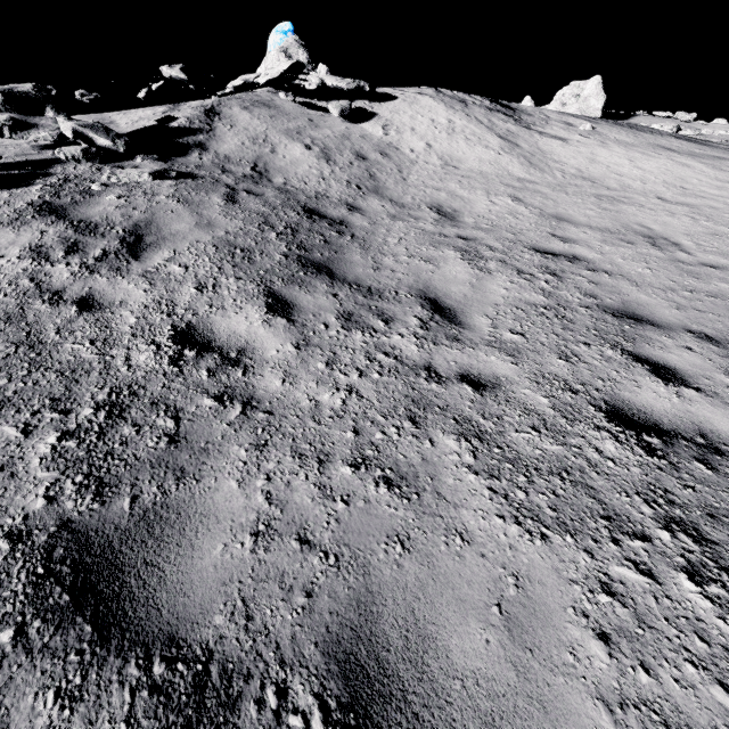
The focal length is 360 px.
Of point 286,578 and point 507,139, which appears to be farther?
point 507,139

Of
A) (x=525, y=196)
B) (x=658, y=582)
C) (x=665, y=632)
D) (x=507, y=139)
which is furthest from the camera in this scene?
(x=507, y=139)

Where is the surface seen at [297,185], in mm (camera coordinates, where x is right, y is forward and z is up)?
(-1455, 7957, 3916)

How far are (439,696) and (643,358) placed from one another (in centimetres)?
385

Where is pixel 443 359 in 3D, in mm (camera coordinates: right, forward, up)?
(814, 3746, 53)

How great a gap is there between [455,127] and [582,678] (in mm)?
14863

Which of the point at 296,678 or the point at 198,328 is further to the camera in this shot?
the point at 198,328

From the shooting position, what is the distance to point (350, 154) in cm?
983

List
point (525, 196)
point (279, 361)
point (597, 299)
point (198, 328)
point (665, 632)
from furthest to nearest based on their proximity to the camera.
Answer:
point (525, 196), point (597, 299), point (198, 328), point (279, 361), point (665, 632)

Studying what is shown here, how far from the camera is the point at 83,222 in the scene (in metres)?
5.30

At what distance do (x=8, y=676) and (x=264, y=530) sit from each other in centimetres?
117

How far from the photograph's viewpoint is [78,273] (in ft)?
14.3

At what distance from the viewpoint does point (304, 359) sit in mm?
3582

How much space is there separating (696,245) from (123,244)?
986 centimetres

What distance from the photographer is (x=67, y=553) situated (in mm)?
1978

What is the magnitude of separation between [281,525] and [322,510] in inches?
10.4

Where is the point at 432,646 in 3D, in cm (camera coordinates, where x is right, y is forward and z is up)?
(33, 175, -136)

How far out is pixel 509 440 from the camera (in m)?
2.93

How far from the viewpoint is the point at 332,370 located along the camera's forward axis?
3525mm

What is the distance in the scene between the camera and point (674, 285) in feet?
18.1

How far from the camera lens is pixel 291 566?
202 cm

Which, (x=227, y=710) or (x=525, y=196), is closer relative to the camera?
(x=227, y=710)

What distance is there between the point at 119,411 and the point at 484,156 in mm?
12156
